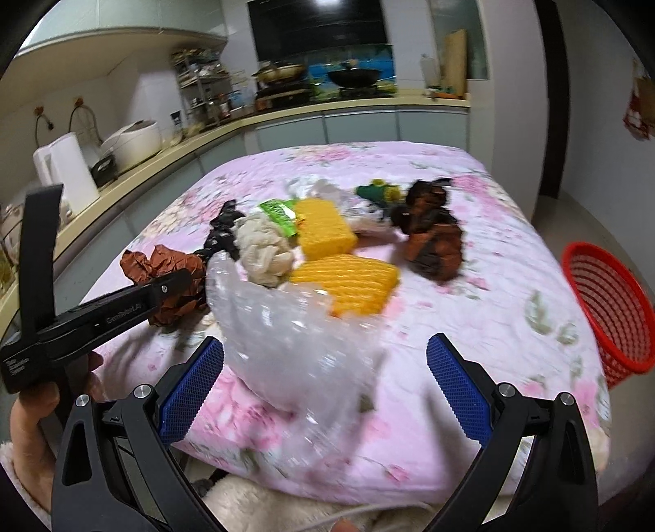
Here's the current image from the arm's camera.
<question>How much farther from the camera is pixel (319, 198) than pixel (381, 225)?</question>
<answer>~0.045 m.</answer>
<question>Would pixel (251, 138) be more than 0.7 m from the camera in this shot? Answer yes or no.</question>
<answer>Yes.</answer>
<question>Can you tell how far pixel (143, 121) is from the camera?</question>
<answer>~0.783 m.</answer>
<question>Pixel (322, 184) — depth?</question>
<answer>~0.292 m.</answer>
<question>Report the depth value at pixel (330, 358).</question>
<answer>~0.107 m.</answer>
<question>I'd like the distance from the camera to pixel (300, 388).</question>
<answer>~0.104 m.</answer>
